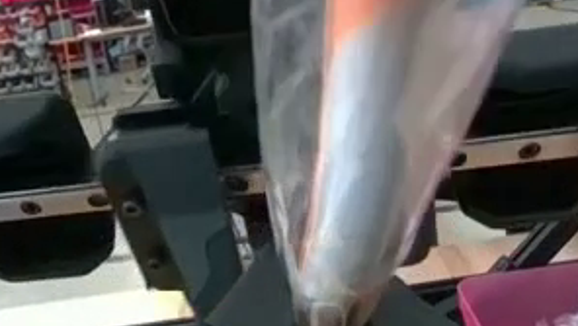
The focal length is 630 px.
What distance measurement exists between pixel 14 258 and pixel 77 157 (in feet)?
0.14

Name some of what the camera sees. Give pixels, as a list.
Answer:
- toothbrush (375, 100)

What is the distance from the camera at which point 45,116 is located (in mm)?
164

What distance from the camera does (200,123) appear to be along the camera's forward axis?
0.559 feet

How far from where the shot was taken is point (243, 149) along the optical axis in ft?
0.57

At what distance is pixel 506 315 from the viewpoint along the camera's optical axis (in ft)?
1.73

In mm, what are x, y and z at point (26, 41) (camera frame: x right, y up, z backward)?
(-2180, 1002, -5108)

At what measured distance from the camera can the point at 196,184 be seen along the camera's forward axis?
152 millimetres

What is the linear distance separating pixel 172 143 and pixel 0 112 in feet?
0.17

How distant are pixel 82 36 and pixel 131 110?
5444mm

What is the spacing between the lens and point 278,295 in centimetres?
8.6

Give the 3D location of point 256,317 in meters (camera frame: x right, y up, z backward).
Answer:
(-0.004, -0.019, -0.078)

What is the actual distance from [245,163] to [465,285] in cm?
39.6

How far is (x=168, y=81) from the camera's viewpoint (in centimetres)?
17.1

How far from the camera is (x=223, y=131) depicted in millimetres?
173

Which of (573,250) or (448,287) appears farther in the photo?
(573,250)
